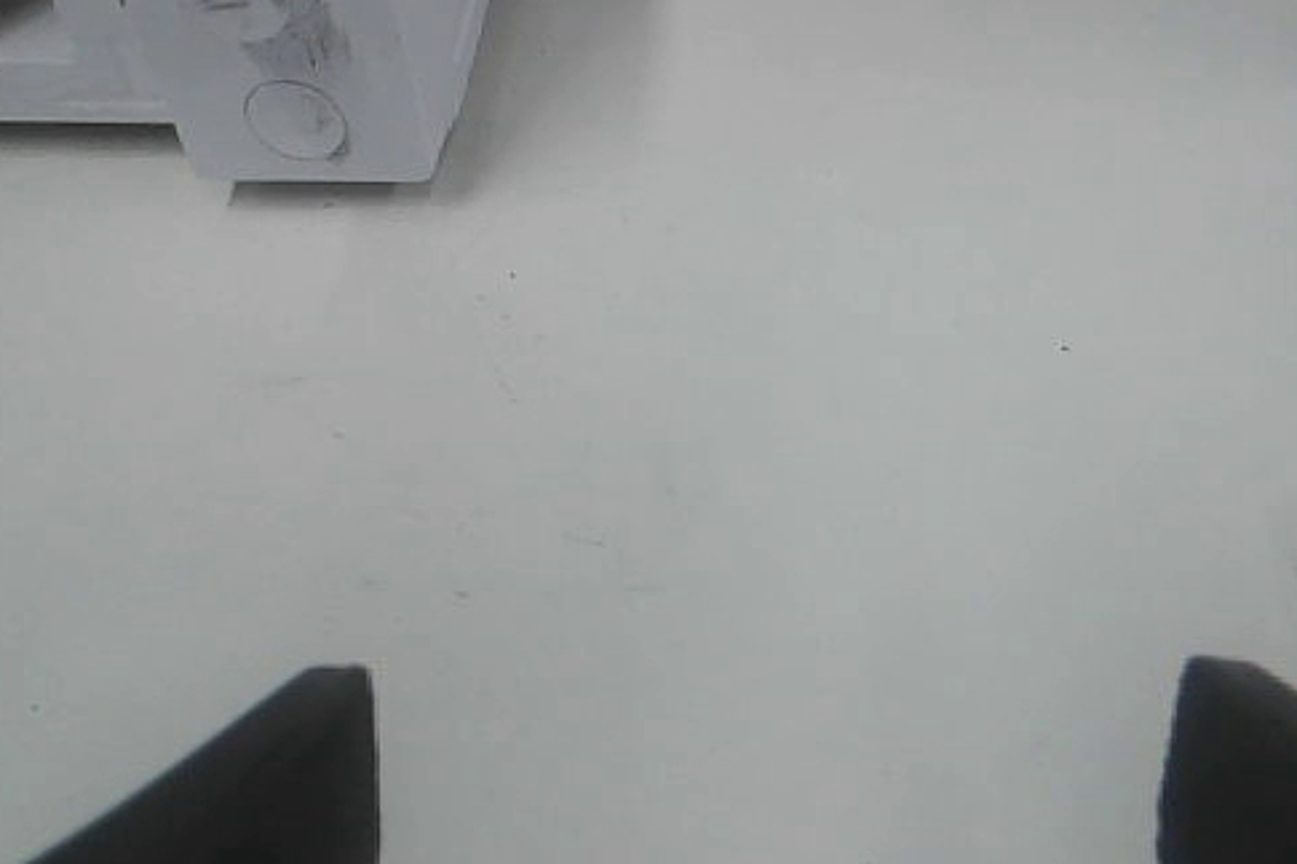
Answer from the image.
[request] Could you tell me the width of the round control at (295,116)? A rough figure will do.
[reply] Something like 36mm.
